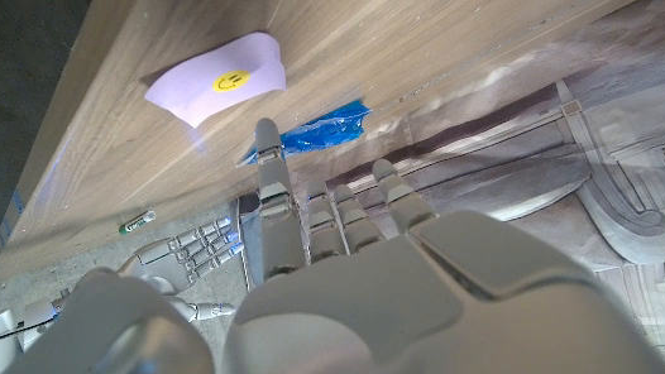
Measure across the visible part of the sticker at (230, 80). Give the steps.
Real span ≈ 2.5 cm
Endpoints: (213, 89), (248, 72)
Span in pixels = sqrt((248 - 213)^2 + (89 - 72)^2) = 39 px
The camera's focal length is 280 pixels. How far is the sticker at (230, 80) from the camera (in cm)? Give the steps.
Distance = focal length * real span / span in pixels = 280 * 2.5 / 39 = 17.9 cm
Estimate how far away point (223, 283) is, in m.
1.167
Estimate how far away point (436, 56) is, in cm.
32.5
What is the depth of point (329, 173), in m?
0.886
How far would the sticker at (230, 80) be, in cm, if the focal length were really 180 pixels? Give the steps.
Distance = focal length * real span / span in pixels = 180 * 2.5 / 39 = 11.5 cm
